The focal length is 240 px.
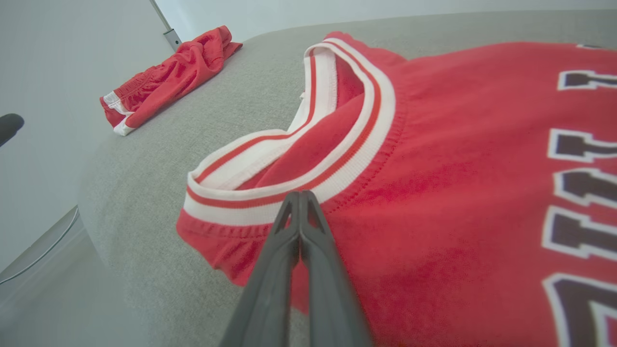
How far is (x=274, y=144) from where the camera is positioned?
125 mm

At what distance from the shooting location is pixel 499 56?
0.377 ft

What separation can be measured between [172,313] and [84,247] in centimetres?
90.8

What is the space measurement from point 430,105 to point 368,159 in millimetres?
43

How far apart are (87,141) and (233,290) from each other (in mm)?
980

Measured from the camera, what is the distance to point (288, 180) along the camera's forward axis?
11.5 centimetres

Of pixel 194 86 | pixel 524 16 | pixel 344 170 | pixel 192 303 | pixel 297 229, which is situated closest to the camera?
pixel 297 229

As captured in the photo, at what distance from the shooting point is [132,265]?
184mm

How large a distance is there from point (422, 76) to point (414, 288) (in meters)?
0.109

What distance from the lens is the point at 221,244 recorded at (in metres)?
0.114

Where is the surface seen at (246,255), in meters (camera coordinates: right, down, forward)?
(-0.029, 0.030, 0.109)

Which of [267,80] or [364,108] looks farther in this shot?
[267,80]

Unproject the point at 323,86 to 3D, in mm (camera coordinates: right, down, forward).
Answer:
(9, -73, 167)

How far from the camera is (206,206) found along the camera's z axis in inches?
4.61

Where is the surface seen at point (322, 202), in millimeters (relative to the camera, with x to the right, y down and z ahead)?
(6, 5, 108)

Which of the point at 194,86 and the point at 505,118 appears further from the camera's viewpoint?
the point at 194,86

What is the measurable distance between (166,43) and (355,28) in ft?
2.946

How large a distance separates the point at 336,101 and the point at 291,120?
57 mm

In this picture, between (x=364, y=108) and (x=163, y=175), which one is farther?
(x=163, y=175)

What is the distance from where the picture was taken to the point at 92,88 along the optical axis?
0.756 metres

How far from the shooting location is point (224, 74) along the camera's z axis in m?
0.359

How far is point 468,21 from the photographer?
0.762ft

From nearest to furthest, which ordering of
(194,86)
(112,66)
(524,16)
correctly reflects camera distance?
(524,16) → (194,86) → (112,66)
